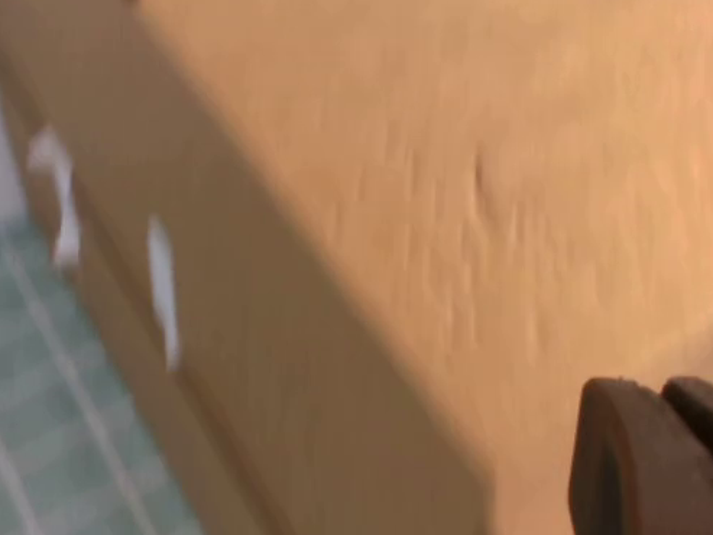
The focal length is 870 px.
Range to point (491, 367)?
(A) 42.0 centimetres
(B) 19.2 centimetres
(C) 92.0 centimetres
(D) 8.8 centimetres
(B)
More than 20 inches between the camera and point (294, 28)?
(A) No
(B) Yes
(A)
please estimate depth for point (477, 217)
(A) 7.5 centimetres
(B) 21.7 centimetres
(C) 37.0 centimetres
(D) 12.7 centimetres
(B)
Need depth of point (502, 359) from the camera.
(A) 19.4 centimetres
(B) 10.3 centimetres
(A)
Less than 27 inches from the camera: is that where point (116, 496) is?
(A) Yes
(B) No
(A)
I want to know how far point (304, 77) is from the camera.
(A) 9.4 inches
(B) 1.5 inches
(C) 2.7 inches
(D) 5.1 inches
(A)
